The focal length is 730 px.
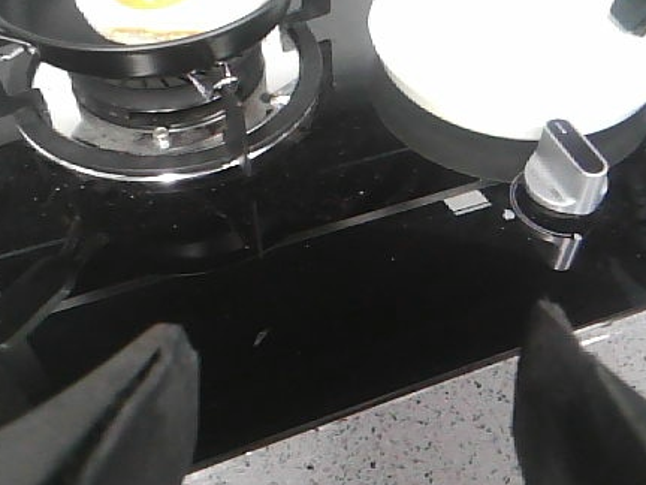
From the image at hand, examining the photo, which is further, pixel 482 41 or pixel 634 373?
pixel 482 41

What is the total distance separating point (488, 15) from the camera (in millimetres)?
478

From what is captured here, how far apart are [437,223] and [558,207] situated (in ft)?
0.196

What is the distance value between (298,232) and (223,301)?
0.171 feet

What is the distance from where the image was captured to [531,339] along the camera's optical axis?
0.375 feet

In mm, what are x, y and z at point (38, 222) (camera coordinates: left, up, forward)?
(140, 10, 373)

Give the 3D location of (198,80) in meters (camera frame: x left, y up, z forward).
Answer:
(0.060, 0.079, 0.358)

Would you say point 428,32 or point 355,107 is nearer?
point 355,107

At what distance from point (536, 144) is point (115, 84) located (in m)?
0.228

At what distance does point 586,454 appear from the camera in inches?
3.60

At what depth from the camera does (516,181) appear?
1.253 feet

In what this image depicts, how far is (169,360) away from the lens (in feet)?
0.338

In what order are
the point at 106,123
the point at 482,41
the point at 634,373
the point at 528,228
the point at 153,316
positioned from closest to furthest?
the point at 634,373, the point at 153,316, the point at 528,228, the point at 106,123, the point at 482,41

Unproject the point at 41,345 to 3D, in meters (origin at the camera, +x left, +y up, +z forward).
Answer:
(0.120, -0.044, 0.328)

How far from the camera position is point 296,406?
0.304m

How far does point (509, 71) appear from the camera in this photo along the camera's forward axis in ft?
1.433

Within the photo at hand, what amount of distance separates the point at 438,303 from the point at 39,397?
0.568 ft

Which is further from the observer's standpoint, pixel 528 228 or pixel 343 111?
pixel 343 111

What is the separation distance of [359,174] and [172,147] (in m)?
0.099

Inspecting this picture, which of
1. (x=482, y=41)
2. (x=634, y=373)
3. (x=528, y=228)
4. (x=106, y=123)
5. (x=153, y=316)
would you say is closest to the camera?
(x=634, y=373)

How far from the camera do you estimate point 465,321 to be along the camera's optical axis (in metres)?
0.328

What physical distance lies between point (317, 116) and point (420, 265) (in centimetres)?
12.2

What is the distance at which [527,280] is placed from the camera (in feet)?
1.122
